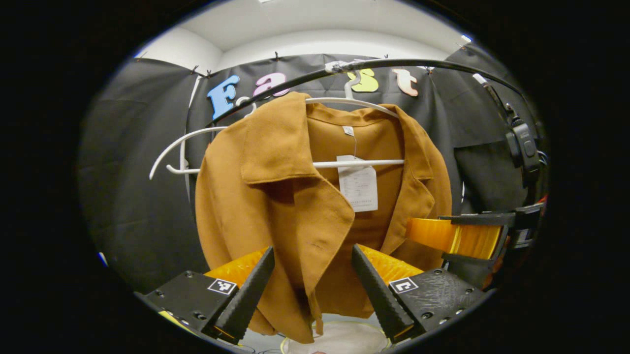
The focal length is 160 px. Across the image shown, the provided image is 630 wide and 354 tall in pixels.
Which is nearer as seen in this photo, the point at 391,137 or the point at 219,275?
the point at 219,275

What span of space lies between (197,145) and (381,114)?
98.4cm

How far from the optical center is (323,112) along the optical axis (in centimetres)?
19.1

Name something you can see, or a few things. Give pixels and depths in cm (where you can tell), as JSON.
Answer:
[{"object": "paper tag", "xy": [358, 184], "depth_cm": 20.1}, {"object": "brown jacket", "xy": [275, 196], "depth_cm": 15.2}, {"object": "black rail", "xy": [393, 63]}, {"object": "white hanger", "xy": [364, 162]}]

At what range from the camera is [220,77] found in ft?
2.48

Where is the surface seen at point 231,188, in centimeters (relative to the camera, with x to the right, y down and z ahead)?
(-7.7, 0.9, 12.9)

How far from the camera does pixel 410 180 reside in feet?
0.58

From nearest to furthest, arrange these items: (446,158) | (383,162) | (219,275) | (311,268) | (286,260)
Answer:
1. (219,275)
2. (311,268)
3. (286,260)
4. (383,162)
5. (446,158)

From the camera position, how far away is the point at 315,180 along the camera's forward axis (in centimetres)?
13.5

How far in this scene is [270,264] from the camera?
0.387ft

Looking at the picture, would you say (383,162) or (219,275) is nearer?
(219,275)

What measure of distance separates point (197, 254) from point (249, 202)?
97.4 cm

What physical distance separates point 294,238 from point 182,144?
228 mm

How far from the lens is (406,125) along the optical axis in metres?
0.17

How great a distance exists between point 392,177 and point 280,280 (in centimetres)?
20.5

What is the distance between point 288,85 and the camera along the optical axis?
227 millimetres

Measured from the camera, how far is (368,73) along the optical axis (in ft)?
2.23

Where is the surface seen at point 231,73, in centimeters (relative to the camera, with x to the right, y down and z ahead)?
(-59.6, -86.0, 75.0)
